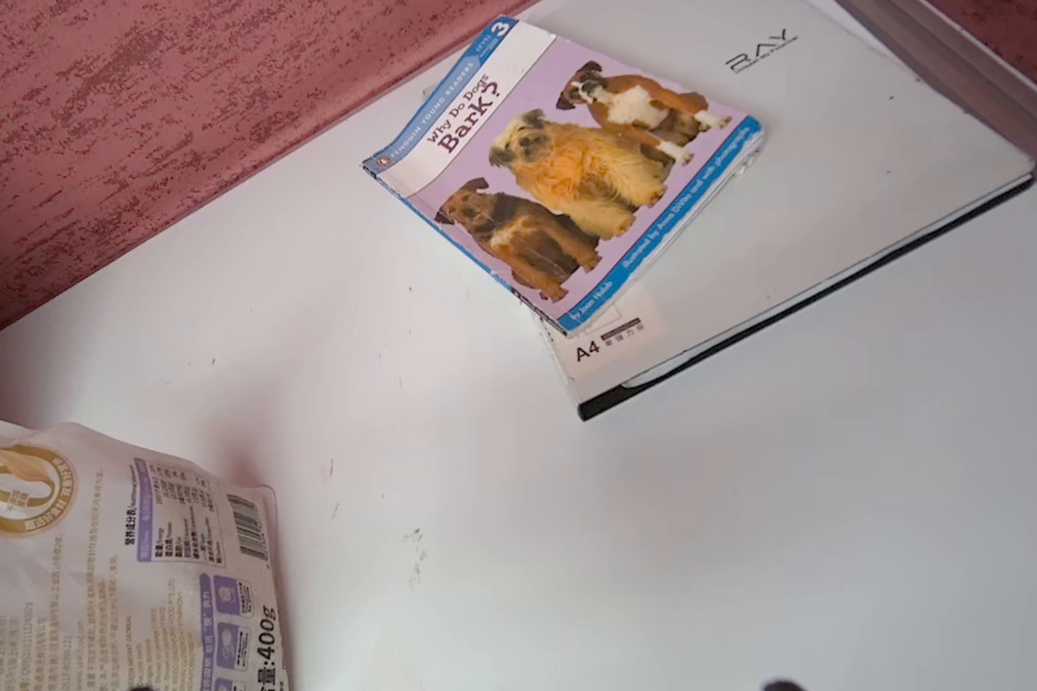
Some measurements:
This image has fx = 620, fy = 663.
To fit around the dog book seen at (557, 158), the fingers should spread 15.1 cm.
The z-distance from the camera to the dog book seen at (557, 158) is 39.0 cm.
